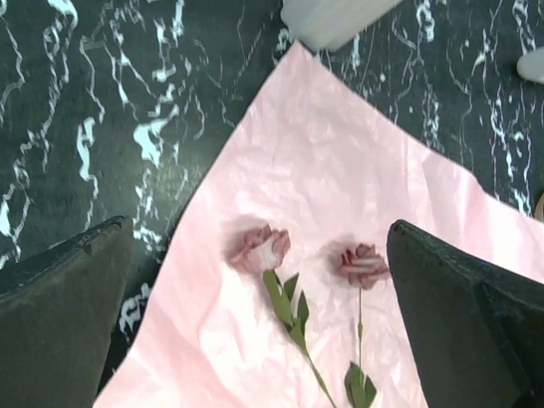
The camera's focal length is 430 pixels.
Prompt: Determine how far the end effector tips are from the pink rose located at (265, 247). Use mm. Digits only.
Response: 218

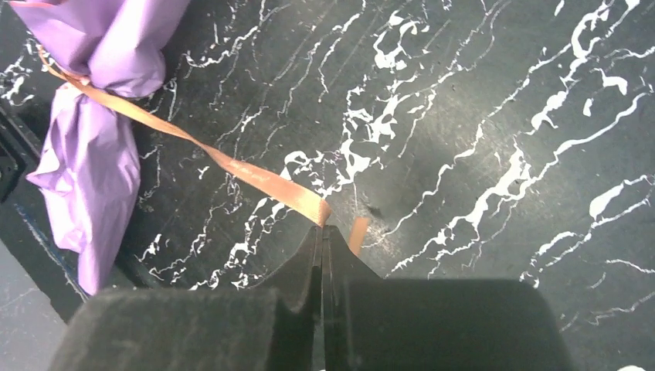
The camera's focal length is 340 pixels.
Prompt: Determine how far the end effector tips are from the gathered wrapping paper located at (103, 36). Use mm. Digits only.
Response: 261

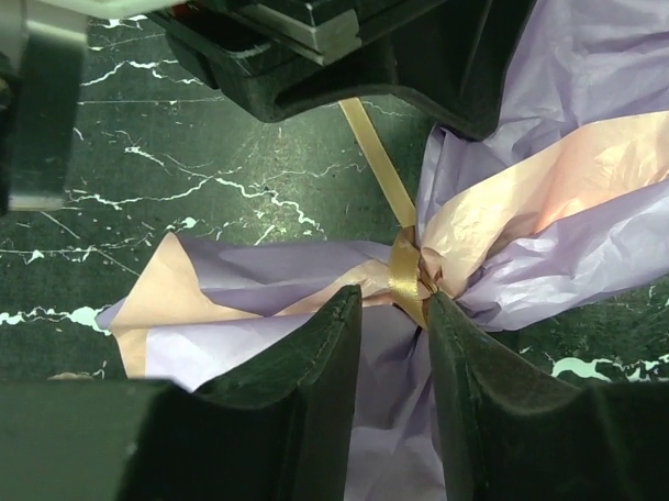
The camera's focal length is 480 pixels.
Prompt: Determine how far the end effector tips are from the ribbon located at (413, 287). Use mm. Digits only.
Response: 9

